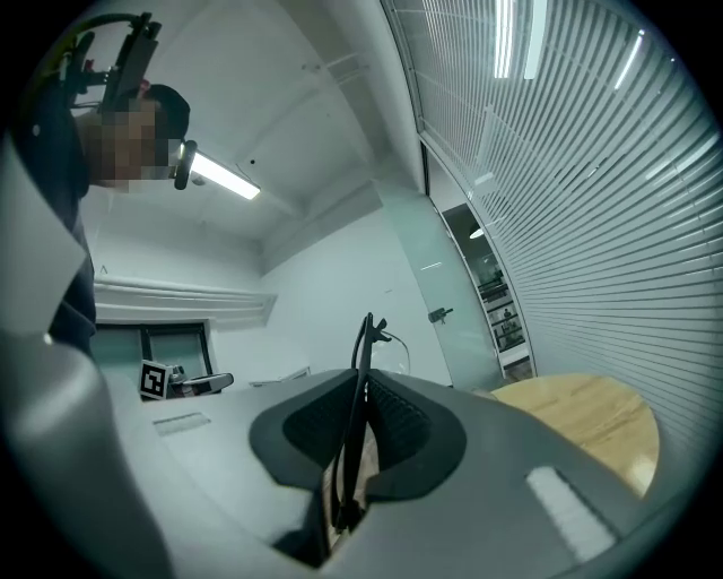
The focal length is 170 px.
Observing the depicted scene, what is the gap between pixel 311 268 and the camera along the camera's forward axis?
255.7 centimetres

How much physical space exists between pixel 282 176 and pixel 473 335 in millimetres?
3132

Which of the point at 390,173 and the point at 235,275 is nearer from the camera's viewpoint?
the point at 390,173

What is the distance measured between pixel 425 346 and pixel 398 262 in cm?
105.8

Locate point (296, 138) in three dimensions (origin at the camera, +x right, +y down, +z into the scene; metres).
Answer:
(-0.850, -1.875, 1.674)

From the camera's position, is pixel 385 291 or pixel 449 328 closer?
pixel 449 328

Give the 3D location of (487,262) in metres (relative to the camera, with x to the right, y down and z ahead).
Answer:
(2.771, -0.529, 3.315)

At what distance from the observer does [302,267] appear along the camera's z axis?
2628mm

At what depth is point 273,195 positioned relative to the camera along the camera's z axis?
7.155 ft

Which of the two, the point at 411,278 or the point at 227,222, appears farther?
the point at 227,222

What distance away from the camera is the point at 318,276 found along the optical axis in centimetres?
249.4

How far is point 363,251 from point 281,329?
74.07 inches

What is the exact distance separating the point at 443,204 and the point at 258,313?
3428 millimetres

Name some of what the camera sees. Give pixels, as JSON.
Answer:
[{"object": "lens", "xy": [393, 339]}]

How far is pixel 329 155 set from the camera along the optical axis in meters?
2.084

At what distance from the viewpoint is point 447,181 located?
1995 millimetres

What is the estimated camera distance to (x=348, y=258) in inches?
91.74

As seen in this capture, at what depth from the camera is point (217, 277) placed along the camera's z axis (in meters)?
2.255
